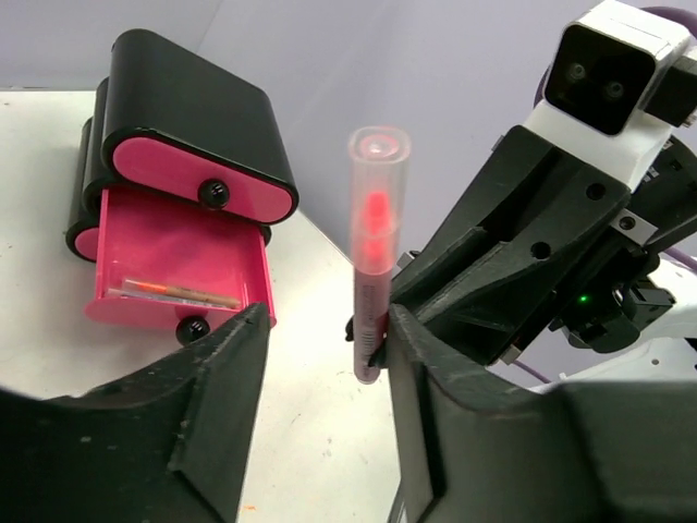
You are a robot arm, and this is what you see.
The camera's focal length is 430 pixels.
Q: Can you tell if the spot at pixel (680, 302) is closer to the camera than the spot at pixel (440, 337)?
A: No
Q: What depth would a depth sensor at the camera report for the spot at pixel (586, 248)? Answer in mm. Number only.
A: 179
Q: is the spot at pixel (95, 301) closer than 800mm to the camera
A: Yes
Q: What distance is the spot at pixel (472, 22) from the camera at? Answer in mm. Number only.
A: 630
